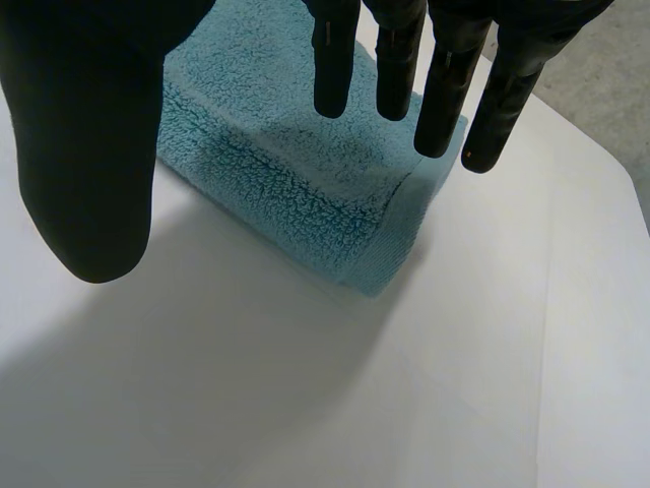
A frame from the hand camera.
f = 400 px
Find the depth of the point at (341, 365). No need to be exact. Around 14 cm.
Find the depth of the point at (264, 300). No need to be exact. Around 14 cm.
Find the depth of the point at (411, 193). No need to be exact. Around 18 cm.
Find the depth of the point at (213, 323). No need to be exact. Around 13 cm.
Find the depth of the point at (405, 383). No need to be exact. Around 15 cm.
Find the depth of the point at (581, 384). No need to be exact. Around 20 cm.
